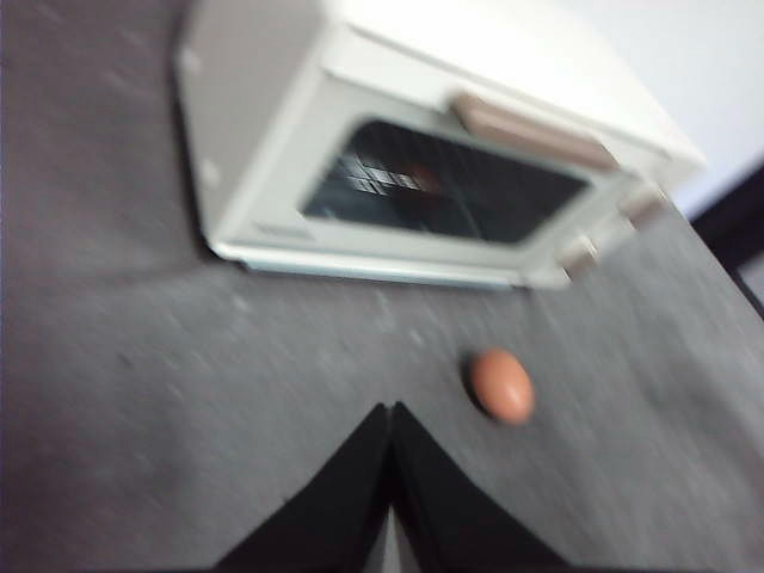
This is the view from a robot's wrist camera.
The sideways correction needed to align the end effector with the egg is 8.5cm to the right.
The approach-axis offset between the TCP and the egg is 26.5cm.
